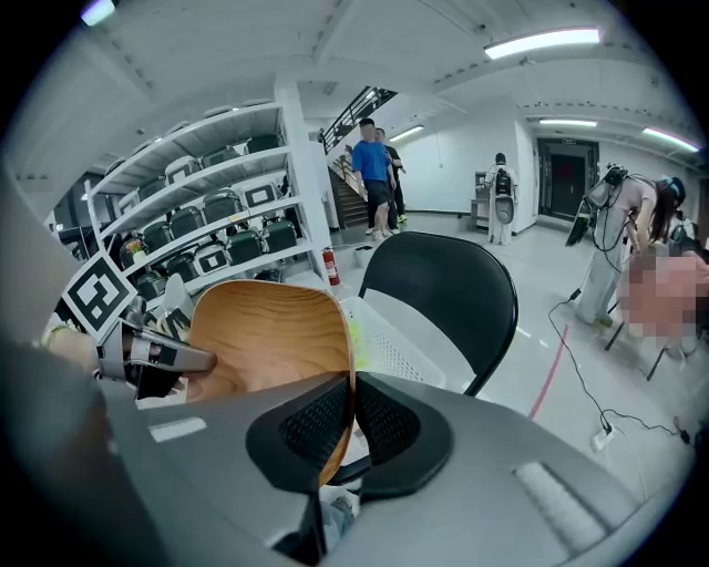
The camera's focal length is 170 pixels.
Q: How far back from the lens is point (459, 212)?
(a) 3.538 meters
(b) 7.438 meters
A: (a)
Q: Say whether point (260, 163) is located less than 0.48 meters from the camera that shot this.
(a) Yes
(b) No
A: (b)
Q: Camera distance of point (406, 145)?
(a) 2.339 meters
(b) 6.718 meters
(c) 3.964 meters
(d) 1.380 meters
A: (c)
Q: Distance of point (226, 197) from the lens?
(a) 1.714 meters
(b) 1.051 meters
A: (b)
